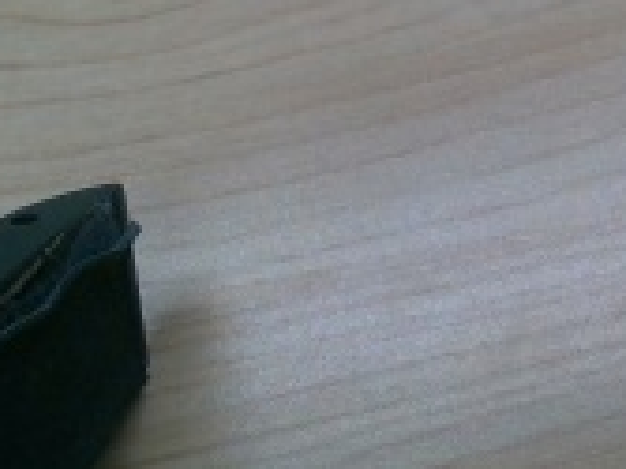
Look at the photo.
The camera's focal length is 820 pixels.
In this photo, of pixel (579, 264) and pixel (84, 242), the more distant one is pixel (579, 264).
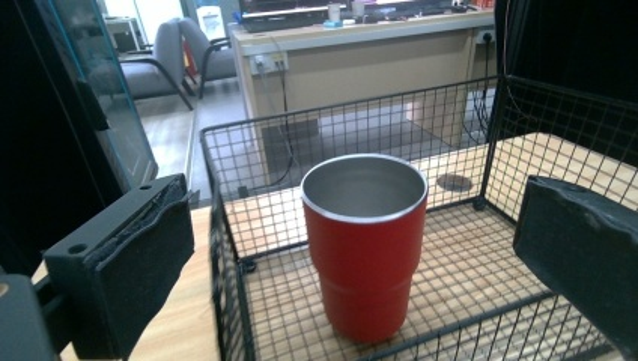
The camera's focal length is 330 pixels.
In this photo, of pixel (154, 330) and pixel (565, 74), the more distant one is pixel (565, 74).
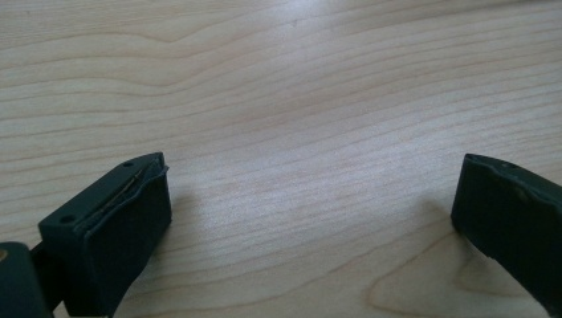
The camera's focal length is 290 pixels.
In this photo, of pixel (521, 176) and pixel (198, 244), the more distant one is pixel (198, 244).
